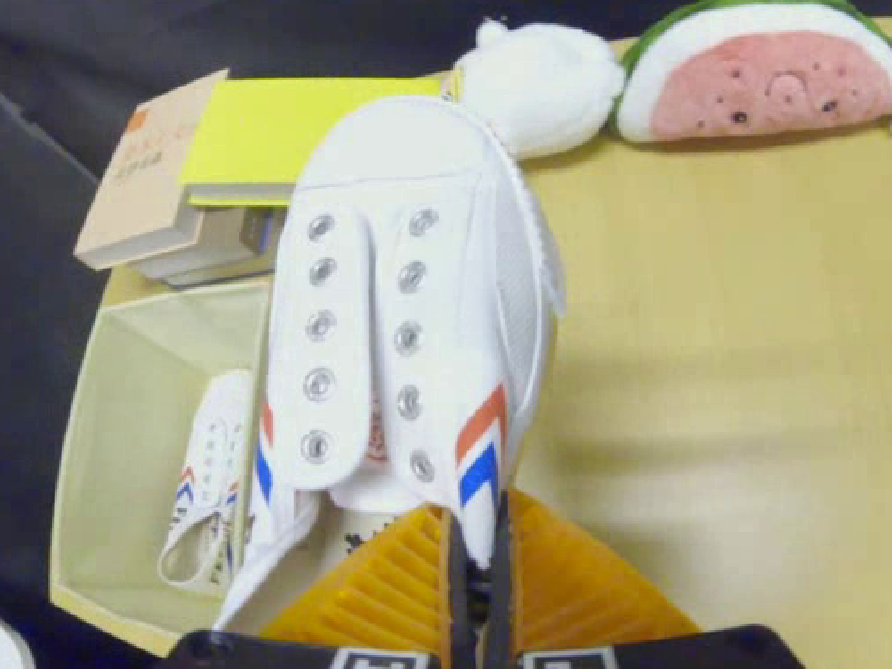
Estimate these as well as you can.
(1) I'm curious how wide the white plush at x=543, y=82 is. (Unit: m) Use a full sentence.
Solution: Measured across, the white plush at x=543, y=82 comes to 0.15 metres.
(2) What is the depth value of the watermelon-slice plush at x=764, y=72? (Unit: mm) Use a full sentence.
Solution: Measured from the camera, the watermelon-slice plush at x=764, y=72 is 417 millimetres away.
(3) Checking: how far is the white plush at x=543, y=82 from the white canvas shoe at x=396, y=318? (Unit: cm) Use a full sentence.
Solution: The distance separating the white plush at x=543, y=82 and the white canvas shoe at x=396, y=318 is roughly 40 centimetres.
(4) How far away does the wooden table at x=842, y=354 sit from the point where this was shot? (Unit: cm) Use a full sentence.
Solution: Measured from the camera, the wooden table at x=842, y=354 is 37 centimetres away.
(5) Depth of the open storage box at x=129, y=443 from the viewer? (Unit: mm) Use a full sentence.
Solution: The camera sees the open storage box at x=129, y=443 at a depth of 393 millimetres.
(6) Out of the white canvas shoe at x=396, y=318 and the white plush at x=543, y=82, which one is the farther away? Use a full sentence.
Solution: Of the white canvas shoe at x=396, y=318 and the white plush at x=543, y=82, the more distant from the viewpoint is the white plush.
